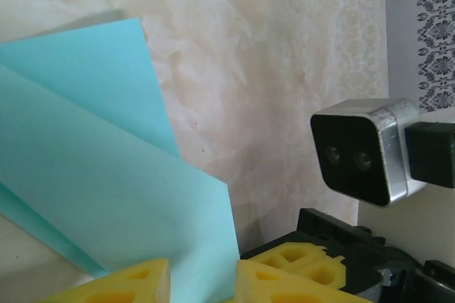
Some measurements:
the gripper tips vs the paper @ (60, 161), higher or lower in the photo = lower
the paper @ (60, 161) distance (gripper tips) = 5.2 cm
